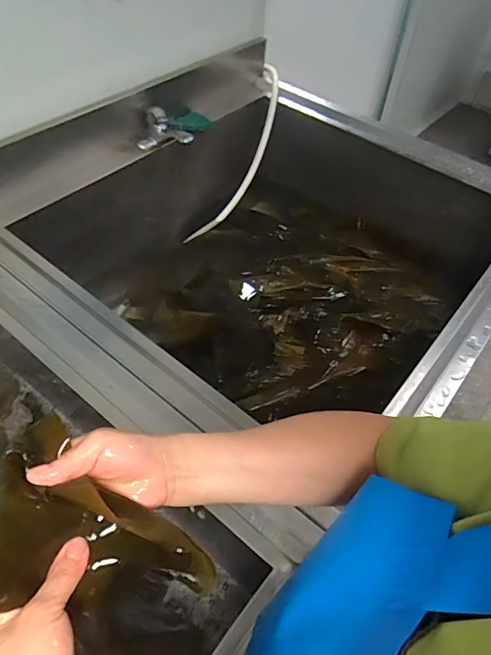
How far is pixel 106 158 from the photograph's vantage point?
3.687ft

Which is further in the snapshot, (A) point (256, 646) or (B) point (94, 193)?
(B) point (94, 193)

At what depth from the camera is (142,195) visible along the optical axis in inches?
48.90

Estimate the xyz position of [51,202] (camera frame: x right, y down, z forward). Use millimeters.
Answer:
(-424, -274, 1040)

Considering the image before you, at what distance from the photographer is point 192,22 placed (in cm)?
128.2

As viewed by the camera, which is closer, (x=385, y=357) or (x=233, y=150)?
(x=385, y=357)

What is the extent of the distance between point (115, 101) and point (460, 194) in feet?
2.77

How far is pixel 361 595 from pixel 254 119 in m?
1.28

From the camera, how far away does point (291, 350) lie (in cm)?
110.6

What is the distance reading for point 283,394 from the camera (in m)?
1.02

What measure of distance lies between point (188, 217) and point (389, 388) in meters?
0.73

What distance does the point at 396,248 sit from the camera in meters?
1.33

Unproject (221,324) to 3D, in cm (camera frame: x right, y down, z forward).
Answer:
(-5.8, -0.8, 115.7)

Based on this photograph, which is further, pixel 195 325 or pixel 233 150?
pixel 233 150

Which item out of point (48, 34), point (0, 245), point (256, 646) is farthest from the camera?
point (48, 34)

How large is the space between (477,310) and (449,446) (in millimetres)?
586

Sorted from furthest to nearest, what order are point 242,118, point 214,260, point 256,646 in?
point 214,260 > point 242,118 > point 256,646

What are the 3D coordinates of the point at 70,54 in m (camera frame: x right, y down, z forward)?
(-0.380, -0.590, 1.027)

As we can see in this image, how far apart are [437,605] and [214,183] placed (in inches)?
49.12

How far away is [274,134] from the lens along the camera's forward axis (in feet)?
4.50

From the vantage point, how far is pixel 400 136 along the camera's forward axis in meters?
1.20

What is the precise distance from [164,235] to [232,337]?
1.380 feet

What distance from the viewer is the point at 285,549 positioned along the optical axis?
593mm
